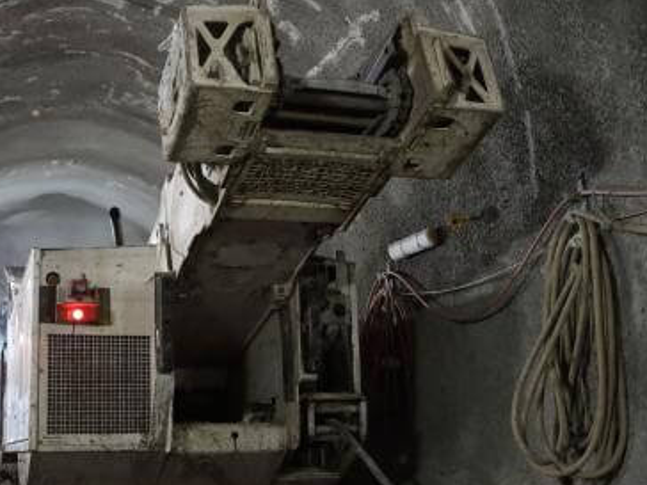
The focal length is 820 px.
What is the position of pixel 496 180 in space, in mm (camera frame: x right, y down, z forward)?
(927, -335, 4613)

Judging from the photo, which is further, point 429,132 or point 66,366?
point 66,366

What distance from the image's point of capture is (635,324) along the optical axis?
3.58 meters

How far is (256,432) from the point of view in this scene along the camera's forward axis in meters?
4.81

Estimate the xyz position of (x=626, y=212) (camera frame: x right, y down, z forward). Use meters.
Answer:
(1.26, -0.12, 3.62)

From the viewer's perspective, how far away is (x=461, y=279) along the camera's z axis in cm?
498

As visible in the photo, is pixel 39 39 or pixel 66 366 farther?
pixel 39 39

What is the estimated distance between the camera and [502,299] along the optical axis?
4486 millimetres

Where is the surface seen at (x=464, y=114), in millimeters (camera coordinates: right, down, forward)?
(489, -450, 2992)

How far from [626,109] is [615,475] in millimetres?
1541

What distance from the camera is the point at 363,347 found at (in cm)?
587

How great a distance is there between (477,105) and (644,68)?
92cm

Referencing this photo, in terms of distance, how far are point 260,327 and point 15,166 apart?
5208 mm

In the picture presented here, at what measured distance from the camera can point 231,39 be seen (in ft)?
9.20

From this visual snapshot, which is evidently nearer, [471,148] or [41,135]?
[471,148]

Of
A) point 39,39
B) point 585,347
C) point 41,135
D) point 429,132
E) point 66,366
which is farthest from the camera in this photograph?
point 41,135

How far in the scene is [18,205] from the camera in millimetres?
11126

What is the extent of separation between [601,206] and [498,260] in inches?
34.2

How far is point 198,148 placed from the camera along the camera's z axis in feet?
9.53

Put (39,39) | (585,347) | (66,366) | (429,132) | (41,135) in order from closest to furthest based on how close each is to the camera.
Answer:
(429,132)
(585,347)
(66,366)
(39,39)
(41,135)

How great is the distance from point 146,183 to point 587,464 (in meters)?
6.55

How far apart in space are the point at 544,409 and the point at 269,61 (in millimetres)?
2176

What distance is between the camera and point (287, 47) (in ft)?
18.3
